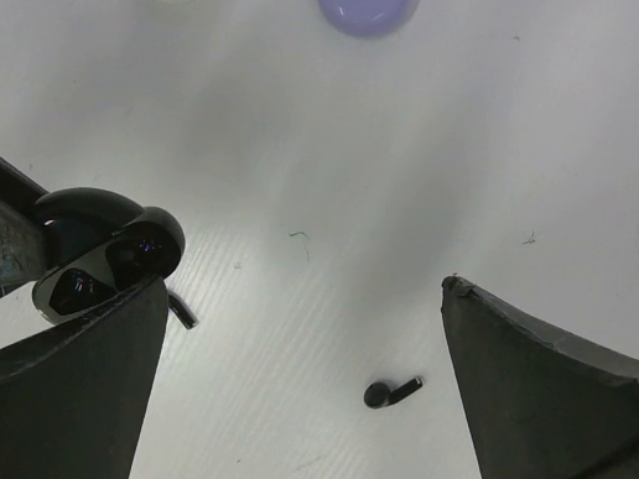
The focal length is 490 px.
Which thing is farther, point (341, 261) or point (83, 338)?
point (341, 261)

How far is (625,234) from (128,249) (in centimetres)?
24.6

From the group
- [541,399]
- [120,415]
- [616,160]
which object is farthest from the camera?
[616,160]

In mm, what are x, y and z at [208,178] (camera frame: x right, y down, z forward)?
(-63, -35, 274)

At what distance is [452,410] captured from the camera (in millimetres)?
268

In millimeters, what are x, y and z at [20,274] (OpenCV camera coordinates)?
(-77, 9, 122)

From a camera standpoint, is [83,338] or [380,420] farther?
[380,420]

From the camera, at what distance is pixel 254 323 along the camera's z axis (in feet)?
0.906

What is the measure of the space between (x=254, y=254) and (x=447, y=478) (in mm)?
165

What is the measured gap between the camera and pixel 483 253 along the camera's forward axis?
10.32 inches

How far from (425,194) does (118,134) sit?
0.179 meters

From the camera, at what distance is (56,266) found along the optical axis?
126 millimetres

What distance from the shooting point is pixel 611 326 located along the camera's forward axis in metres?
0.258

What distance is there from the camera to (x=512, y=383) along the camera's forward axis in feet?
0.330

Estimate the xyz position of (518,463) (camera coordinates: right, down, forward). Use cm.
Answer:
(4.0, 4.5, 9.8)

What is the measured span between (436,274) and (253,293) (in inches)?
4.04

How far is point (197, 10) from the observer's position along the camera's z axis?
10.63 inches

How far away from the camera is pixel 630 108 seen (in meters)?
0.251

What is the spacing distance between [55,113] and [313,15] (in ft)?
0.533

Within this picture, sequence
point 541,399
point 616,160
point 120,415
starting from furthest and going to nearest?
point 616,160 > point 120,415 > point 541,399

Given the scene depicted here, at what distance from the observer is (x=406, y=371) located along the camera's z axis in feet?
0.883

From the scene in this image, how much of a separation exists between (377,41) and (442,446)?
0.740ft

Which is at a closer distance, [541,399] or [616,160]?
[541,399]
